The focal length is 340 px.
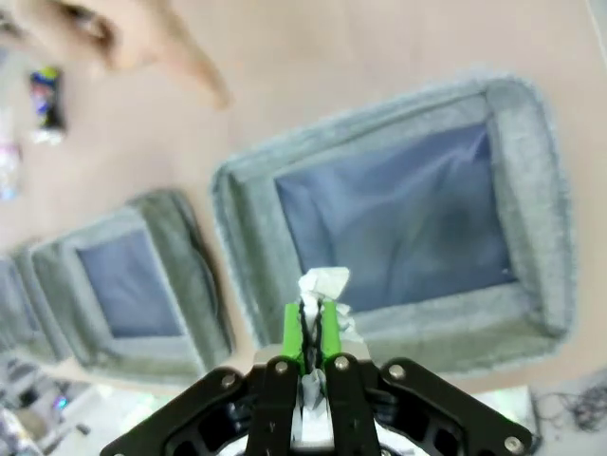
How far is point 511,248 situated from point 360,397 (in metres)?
0.267

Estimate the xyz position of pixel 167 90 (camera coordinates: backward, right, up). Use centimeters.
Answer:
(-35.6, -15.5, 16.7)

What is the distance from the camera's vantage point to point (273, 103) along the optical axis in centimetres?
32.7

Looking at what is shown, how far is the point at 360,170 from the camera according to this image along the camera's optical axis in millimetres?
313

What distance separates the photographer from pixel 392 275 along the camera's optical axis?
0.333 meters

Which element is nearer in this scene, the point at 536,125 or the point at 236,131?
the point at 536,125

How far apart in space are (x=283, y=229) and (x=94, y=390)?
2.557 meters

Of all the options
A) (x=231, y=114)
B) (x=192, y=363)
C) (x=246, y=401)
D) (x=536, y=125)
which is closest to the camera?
(x=246, y=401)

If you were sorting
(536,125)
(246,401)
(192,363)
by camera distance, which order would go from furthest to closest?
(192,363)
(536,125)
(246,401)

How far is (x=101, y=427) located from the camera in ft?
2.130

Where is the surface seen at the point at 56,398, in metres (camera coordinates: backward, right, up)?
(-1.763, -1.691, -1.115)

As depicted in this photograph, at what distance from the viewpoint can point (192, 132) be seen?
1.186ft

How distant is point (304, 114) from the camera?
0.321 meters

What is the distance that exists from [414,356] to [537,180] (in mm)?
182

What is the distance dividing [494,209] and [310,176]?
17.7 cm

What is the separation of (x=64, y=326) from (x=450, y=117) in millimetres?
584

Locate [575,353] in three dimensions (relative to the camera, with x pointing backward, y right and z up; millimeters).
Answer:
(-296, 316, -137)

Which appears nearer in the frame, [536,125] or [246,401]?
[246,401]

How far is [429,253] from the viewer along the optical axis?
0.316 m

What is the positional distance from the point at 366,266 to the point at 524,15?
29.9 cm

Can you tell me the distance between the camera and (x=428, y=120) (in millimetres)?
273

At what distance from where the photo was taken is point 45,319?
0.471 metres
